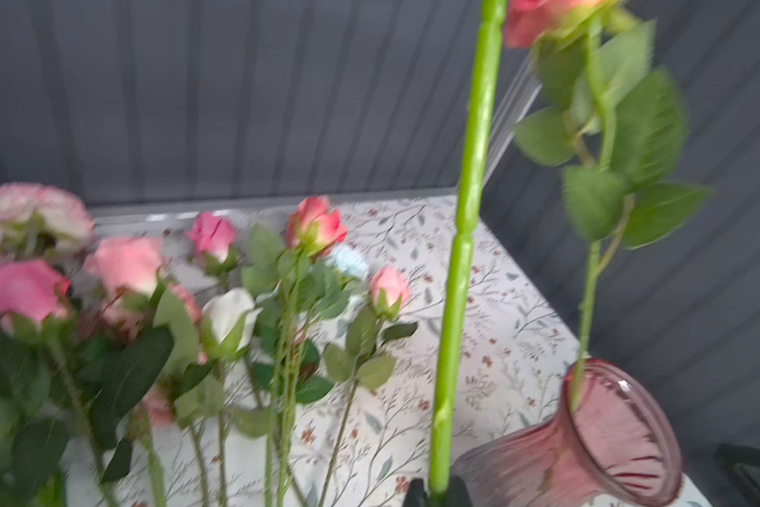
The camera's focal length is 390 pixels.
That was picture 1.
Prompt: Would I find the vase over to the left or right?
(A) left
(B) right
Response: (B) right

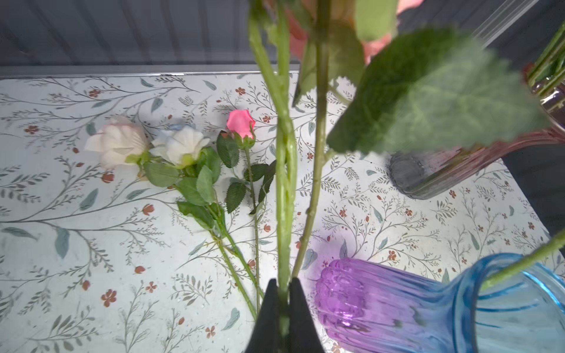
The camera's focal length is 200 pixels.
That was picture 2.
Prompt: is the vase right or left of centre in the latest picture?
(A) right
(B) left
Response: (A) right

